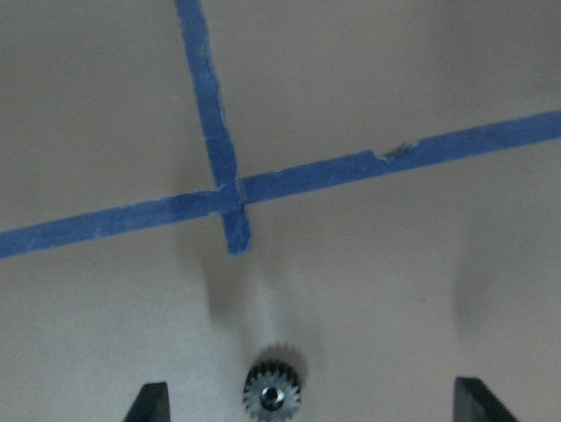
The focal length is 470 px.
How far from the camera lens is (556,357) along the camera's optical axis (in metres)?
0.18

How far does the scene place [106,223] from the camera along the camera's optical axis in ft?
0.58

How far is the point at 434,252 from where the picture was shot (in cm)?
17.7

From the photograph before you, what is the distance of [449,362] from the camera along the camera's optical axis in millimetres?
181

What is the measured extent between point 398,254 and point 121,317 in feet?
0.36

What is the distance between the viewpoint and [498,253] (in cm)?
17.6

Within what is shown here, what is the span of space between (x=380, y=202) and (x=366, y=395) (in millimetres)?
76

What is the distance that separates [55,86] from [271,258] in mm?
102

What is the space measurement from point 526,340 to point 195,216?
0.445 ft

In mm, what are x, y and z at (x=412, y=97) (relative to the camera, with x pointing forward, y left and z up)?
(171, -48, 41)

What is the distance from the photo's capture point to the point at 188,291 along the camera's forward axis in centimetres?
17.9

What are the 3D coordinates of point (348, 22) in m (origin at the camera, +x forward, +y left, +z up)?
(0.168, -0.024, 0.067)

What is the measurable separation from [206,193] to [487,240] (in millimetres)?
106

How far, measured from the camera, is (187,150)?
0.569 feet

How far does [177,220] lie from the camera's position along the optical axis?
17.6 centimetres

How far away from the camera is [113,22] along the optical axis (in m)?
0.17

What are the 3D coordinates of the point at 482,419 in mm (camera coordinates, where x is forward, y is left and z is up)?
(124, -54, -56)

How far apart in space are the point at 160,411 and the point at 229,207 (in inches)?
2.93
